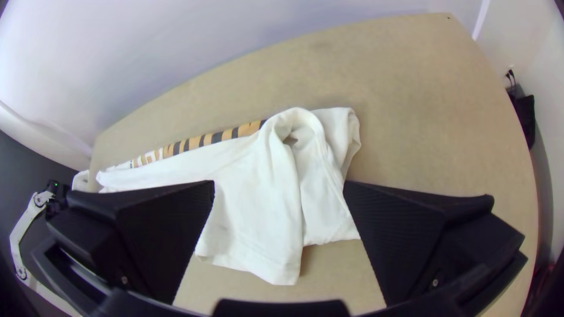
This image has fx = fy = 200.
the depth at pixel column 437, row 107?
roughly 21.6 cm
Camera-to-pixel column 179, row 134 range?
roughly 35.5 cm
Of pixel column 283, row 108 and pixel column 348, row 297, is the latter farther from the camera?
no
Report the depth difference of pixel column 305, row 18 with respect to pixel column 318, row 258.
roughly 17.5 cm
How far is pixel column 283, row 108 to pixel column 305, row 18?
roughly 23.1 cm
